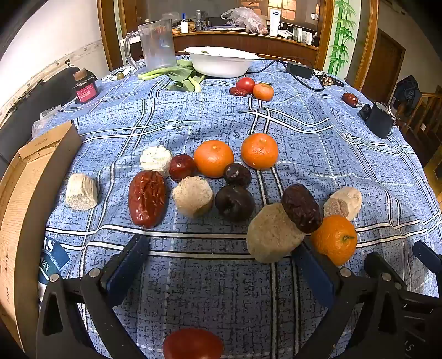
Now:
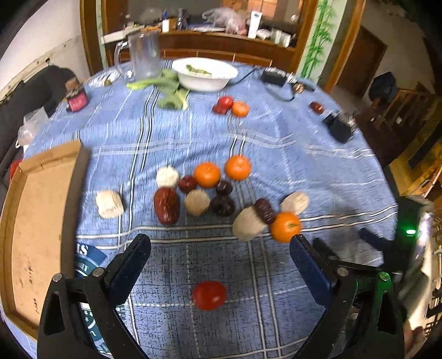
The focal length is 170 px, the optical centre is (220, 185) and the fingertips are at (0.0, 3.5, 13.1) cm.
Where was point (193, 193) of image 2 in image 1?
[188, 180]
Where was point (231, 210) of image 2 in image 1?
[247, 211]
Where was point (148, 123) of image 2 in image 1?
[151, 105]
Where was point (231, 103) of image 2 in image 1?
[252, 84]
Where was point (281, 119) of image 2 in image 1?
[313, 102]
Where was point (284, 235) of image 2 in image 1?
[334, 254]
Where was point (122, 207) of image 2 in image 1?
[96, 197]
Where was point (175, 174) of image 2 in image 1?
[166, 155]
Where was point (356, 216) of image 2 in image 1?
[411, 225]
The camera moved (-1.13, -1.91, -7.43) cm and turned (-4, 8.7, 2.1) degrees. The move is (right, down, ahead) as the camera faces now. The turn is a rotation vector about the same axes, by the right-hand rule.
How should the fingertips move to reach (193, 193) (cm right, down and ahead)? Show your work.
In image 1: (188, 180)
Lens distortion: small
Corrected for the turn = (188, 180) rotated by (4, -8.7, -2.1) degrees = (160, 169)
Parallax in x = 160 − 193 = -33 px
Pixels from centre = 160 − 220 = -60 px
Depth = (focal length × move right − pixels from centre × move ahead) / parallax = (170 × (-1.13) − (-60) × (-7.43)) / (-33) = (-192.1 − 445.8) / (-33) = -637.9 / (-33) = 19.3 cm
Right of the camera = (x − centre x) × depth / focal length = (193 − 220) × 19.3 / 170 = -3.1 cm
Down from the camera = (y − centre y) × depth / focal length = (193 − 185) × 19.3 / 170 = 0.9 cm
From the fingertips = (right, down, depth) − fingertips = (-3.1, 0.9, 19.3) − (0.0, 3.5, 13.1) = (-3.1, -2.6, 6.2) cm
Between the fingers? no
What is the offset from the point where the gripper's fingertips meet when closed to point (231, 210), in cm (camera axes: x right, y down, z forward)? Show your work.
In image 1: (247, 211)
Lens distortion: small
Corrected for the turn = (247, 211) rotated by (4, -8.7, -2.1) degrees = (222, 198)
Parallax in y = 198 − 210 = -12 px
Pixels from centre = 198 − 185 = 13 px
Depth = (focal length × move down − pixels from centre × move ahead) / parallax = (170 × (-1.91) − 13 × (-7.43)) / (-12) = (-324.7 − (-96.59)) / (-12) = -228.11 / (-12) = 19.0 cm
Right of the camera = (x − centre x) × depth / focal length = (231 − 220) × 19.0 / 170 = 1.2 cm
Down from the camera = (y − centre y) × depth / focal length = (210 − 185) × 19.0 / 170 = 2.8 cm
From the fingertips = (right, down, depth) − fingertips = (1.2, 2.8, 19.0) − (0.0, 3.5, 13.1) = (1.2, -0.7, 5.9) cm
Between the fingers? no
